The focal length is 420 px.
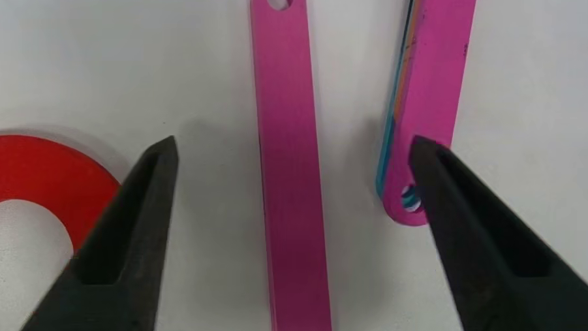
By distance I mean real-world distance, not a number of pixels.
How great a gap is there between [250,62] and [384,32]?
0.164 ft

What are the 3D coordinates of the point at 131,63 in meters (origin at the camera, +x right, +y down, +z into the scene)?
(-0.051, -0.032, 0.128)

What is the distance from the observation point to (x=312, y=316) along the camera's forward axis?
5.08 inches

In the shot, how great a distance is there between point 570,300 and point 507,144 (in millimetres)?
97

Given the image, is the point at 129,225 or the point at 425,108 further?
the point at 425,108

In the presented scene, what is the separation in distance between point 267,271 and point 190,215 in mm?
30

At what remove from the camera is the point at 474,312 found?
0.088m

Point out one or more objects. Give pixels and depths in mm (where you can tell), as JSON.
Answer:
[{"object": "red half-ring", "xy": [1, 174]}, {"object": "pink strip", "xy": [290, 177], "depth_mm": 132}]

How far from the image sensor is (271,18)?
5.31 inches

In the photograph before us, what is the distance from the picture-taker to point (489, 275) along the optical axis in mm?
83

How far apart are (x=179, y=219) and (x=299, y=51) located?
0.214 feet

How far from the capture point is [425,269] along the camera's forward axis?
5.86 inches

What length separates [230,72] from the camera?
13.6cm

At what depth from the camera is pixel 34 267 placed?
0.117 meters

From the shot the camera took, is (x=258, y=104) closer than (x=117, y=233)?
No

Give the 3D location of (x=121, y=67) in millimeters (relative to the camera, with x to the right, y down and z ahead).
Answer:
(-54, -30, 127)

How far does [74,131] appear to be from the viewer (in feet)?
0.401
